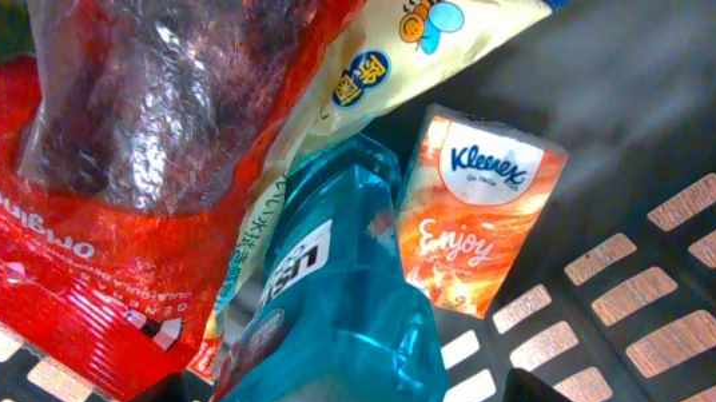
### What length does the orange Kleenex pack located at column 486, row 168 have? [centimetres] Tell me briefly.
7.4 centimetres or so.

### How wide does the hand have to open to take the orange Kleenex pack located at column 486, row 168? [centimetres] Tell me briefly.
Something like 4.9 centimetres.

